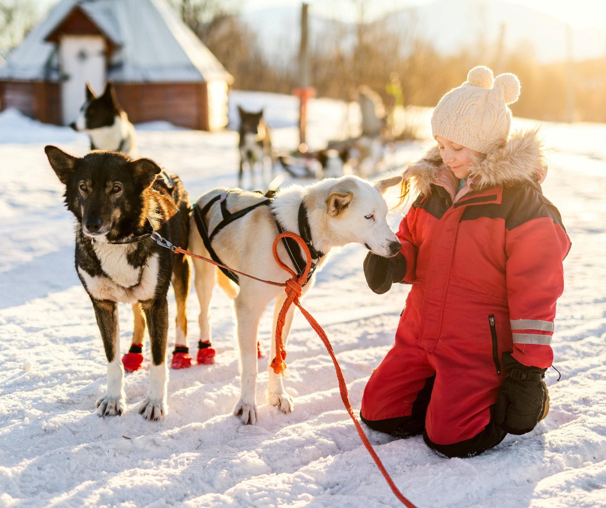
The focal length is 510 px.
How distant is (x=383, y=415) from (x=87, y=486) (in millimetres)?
1370

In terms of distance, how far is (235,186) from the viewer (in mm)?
9023

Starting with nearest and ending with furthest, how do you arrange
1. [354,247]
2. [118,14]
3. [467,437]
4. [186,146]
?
[467,437] → [354,247] → [186,146] → [118,14]

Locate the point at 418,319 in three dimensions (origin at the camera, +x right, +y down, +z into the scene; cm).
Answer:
(58, 33, 255)

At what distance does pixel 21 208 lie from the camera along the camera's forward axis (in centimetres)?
650

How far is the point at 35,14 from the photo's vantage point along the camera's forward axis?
106 feet

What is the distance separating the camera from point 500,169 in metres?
2.22

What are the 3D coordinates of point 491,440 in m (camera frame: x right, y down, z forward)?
(0.85, 0.84, 2.29)

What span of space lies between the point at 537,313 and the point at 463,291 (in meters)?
0.35

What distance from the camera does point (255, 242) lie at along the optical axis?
2.62 m

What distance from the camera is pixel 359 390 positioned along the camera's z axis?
9.80ft

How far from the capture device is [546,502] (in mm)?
1937

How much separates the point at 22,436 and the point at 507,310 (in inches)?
90.6

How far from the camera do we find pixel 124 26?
1502 centimetres

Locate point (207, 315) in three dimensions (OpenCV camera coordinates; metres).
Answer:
(-0.60, 0.39, 3.21)

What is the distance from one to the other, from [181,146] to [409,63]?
9745 mm

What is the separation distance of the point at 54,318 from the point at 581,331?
12.8 ft

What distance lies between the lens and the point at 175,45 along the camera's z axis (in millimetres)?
15570

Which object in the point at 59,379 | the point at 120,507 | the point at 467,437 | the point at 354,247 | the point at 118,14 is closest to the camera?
the point at 120,507

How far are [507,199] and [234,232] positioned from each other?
4.55ft

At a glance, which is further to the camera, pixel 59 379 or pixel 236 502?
pixel 59 379

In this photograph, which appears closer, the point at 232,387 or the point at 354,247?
the point at 232,387
